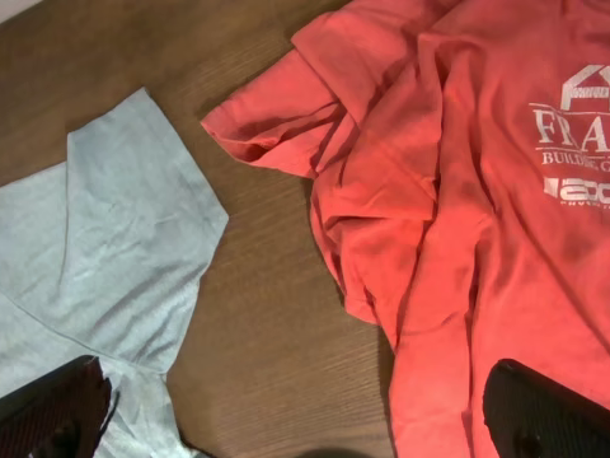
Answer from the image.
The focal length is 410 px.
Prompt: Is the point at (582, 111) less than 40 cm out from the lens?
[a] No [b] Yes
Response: [b] Yes

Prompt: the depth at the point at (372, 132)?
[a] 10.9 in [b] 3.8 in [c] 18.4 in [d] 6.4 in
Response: [a] 10.9 in

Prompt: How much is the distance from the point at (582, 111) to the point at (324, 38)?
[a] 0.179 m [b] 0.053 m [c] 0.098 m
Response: [a] 0.179 m

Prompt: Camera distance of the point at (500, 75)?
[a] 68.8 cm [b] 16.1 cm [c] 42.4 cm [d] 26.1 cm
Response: [d] 26.1 cm

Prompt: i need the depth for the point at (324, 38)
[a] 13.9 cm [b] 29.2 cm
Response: [b] 29.2 cm

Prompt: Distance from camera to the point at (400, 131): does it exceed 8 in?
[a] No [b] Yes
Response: [b] Yes

